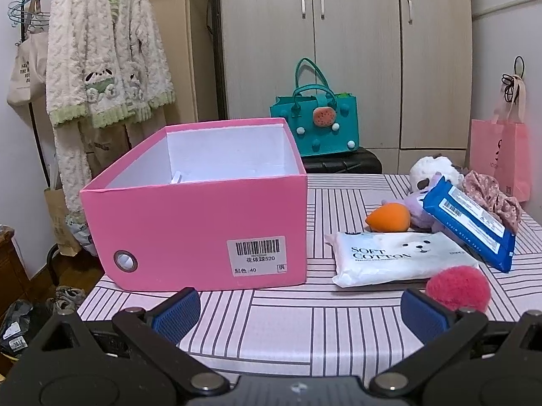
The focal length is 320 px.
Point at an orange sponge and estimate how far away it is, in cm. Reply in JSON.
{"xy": [390, 218], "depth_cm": 35.7}
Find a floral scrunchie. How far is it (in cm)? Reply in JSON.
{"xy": [493, 198], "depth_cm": 37.8}
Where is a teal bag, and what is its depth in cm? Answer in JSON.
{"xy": [318, 126], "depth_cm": 103.1}
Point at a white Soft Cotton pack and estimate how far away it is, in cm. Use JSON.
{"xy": [398, 258], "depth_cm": 28.1}
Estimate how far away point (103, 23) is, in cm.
76.0
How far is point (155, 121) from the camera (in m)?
1.209
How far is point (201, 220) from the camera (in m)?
0.251
